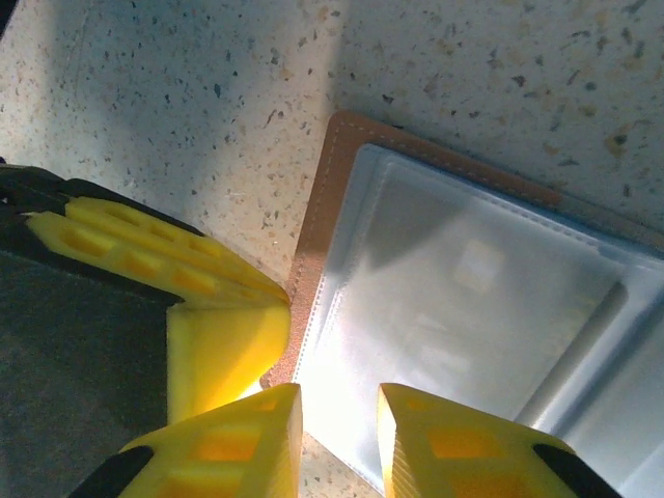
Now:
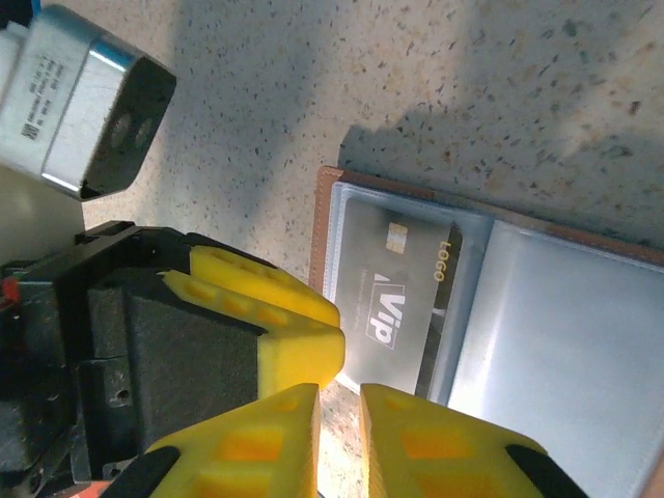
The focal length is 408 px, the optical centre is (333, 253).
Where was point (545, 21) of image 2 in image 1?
out of view
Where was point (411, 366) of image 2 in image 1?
hidden
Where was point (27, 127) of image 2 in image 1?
out of view
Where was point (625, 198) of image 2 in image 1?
out of view
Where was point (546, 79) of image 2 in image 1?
out of view
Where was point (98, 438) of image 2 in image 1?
out of view
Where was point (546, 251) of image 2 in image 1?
out of view
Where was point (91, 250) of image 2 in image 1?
out of view
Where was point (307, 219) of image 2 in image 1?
[303, 213]
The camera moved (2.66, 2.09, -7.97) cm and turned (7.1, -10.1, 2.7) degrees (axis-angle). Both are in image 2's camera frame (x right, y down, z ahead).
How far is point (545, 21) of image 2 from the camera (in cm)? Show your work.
Match in image 1: out of view, so can't triangulate
Depth ≈ 12.1 cm
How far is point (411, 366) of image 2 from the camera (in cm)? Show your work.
Match in image 1: hidden, so can't triangulate
Depth ≈ 16.5 cm
